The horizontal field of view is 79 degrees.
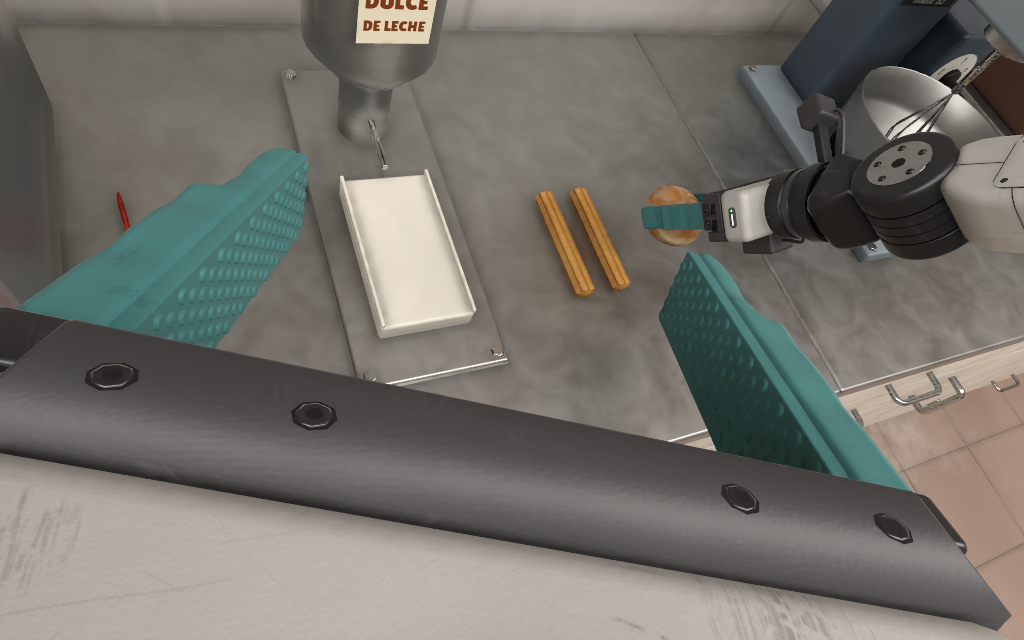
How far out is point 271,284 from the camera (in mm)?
645

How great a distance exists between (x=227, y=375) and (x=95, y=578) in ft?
0.088

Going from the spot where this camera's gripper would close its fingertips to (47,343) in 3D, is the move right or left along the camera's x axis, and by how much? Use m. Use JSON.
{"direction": "left", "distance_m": 0.045}

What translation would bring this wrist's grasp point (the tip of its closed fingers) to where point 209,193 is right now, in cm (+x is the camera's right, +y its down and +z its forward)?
(-5.9, -0.4, -5.2)

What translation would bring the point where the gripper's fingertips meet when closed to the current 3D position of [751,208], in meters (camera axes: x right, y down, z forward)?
(0.221, -0.078, 0.380)

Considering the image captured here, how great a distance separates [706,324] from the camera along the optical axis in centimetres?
16.1

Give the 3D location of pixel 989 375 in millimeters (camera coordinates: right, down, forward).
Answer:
(1219, 142, 1595)

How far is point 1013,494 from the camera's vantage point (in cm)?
195.6

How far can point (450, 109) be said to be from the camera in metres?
0.840

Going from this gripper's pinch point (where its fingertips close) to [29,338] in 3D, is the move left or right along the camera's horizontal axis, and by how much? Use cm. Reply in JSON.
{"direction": "left", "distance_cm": 5.7}

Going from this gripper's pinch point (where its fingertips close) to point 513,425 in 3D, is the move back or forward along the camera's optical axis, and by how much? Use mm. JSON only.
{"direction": "back", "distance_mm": 109}

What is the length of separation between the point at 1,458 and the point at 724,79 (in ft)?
3.787

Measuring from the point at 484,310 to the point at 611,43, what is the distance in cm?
57.9

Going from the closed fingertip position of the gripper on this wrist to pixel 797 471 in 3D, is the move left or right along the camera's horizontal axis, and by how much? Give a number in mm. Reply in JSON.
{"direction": "right", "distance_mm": 42}

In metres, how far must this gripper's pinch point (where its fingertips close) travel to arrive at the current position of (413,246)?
0.502

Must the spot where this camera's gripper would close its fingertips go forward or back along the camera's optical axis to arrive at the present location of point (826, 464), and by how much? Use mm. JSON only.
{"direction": "back", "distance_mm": 77}

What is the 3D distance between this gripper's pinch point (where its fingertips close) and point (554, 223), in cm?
59.1

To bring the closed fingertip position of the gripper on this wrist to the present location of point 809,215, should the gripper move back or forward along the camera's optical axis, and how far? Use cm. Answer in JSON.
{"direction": "forward", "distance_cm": 35.9}

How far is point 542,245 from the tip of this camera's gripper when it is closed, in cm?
59.1

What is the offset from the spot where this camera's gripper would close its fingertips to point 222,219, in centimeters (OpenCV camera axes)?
(-5.3, 0.3, -5.9)
